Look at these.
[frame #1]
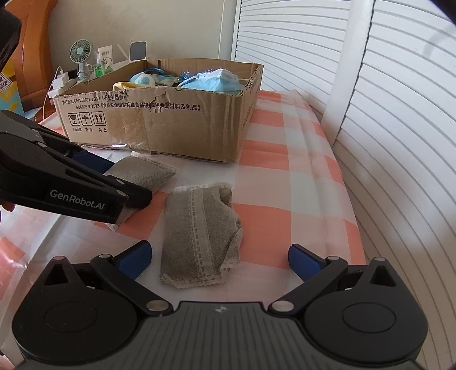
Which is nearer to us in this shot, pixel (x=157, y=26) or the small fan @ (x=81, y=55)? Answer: The small fan @ (x=81, y=55)
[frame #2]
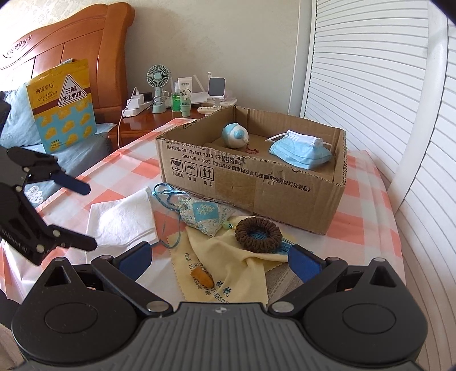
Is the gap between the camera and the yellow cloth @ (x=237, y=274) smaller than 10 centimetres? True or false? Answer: False
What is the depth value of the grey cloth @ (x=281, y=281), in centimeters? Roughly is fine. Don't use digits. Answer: Eighteen centimetres
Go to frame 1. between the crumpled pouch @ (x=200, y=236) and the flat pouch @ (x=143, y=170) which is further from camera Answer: The flat pouch
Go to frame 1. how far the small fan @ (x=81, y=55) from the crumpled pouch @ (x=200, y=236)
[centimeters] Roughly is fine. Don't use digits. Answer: Ninety centimetres
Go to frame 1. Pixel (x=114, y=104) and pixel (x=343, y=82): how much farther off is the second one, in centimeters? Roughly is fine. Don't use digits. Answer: Eight centimetres
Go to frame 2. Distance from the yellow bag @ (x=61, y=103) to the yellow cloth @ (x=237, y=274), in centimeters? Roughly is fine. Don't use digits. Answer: Eighty centimetres
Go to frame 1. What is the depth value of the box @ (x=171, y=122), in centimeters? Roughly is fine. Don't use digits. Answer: Twenty centimetres
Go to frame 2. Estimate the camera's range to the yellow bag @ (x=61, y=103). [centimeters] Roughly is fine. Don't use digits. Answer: Fifty-five centimetres
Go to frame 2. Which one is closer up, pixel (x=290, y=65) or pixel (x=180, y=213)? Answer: Pixel (x=180, y=213)
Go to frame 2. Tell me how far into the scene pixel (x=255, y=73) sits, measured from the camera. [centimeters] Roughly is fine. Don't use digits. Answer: Ninety-one centimetres
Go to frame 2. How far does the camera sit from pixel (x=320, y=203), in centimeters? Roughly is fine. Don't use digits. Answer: Twenty-one centimetres
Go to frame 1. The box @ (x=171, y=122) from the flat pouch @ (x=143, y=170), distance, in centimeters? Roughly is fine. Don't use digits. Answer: Six centimetres
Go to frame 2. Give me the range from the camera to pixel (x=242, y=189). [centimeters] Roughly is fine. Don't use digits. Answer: Twenty-six centimetres
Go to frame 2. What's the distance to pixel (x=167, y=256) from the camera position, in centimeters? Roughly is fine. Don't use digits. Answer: Twenty-two centimetres
